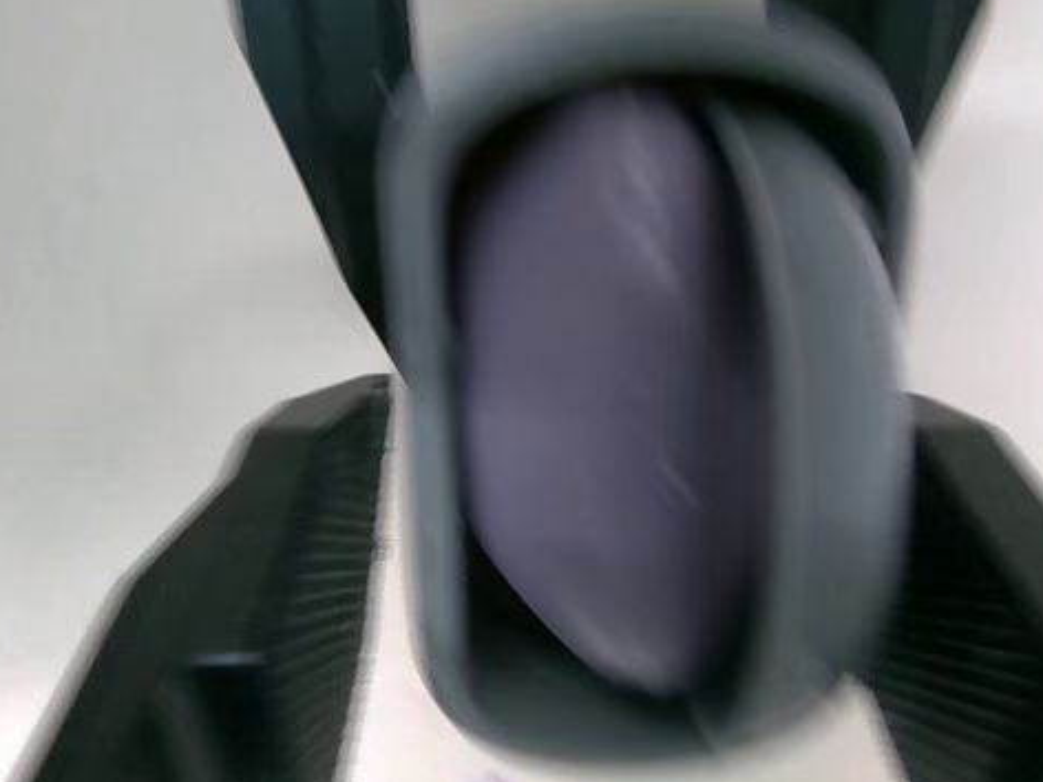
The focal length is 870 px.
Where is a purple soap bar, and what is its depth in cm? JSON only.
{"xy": [608, 358], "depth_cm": 6.0}
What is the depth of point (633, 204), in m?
0.060
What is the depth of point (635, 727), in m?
0.069
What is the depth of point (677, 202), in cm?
6.0
